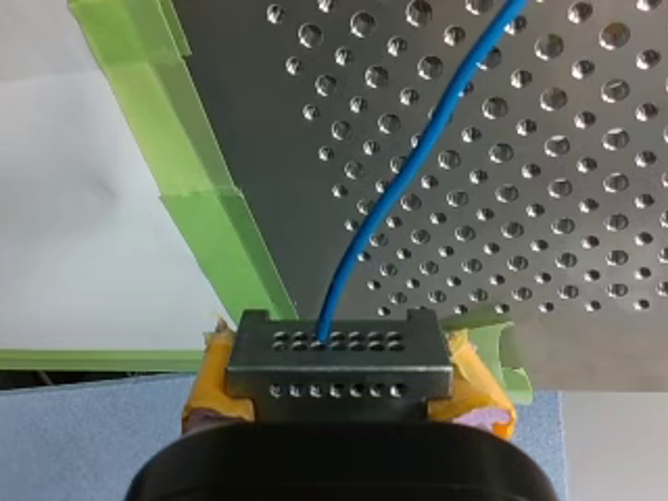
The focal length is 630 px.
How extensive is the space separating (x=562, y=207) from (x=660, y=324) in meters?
0.085

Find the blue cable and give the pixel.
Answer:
(403, 188)

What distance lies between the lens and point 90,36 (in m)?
0.257

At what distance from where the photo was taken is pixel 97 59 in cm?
26.4

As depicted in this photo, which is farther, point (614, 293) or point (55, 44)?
point (614, 293)

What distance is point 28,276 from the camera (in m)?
0.397

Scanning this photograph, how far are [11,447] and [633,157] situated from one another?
473 millimetres

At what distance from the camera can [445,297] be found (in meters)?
0.316

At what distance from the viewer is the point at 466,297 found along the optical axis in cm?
31.2

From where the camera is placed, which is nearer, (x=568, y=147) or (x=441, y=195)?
(x=568, y=147)

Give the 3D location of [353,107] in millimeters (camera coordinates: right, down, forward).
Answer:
(8, -57, 252)

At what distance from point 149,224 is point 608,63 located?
0.226 metres

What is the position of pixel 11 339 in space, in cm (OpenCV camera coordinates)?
(-23.8, 6.6, 46.1)

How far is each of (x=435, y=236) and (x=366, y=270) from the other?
43 mm

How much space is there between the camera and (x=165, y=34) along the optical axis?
0.247 m

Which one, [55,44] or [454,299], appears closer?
[55,44]

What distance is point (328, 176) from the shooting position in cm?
27.8

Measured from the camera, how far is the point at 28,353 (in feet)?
1.546
